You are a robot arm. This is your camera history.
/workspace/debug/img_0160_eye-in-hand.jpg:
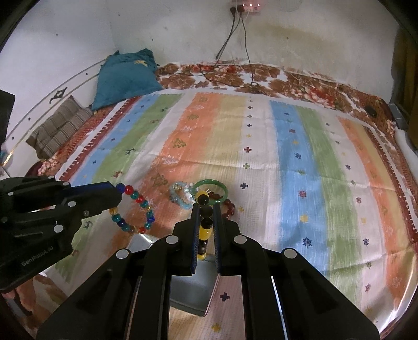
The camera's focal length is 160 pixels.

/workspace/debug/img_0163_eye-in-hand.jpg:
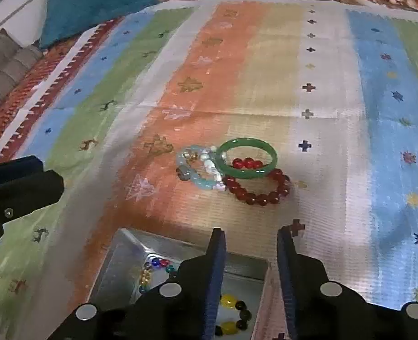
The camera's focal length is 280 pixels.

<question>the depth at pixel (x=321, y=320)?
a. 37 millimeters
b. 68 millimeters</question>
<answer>b</answer>
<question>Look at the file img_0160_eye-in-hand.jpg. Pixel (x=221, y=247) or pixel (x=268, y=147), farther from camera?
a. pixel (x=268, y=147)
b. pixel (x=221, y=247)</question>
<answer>a</answer>
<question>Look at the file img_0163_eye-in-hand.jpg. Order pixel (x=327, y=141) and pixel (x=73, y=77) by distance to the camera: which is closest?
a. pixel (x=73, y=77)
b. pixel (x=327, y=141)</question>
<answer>b</answer>
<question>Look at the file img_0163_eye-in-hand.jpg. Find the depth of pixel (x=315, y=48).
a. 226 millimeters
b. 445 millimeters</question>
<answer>b</answer>
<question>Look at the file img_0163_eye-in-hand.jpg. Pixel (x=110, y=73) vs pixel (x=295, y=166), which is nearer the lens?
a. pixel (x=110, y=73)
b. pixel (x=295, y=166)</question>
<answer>b</answer>
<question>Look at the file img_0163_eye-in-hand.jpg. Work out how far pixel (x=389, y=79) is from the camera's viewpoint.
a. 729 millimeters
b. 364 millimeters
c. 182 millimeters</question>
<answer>b</answer>
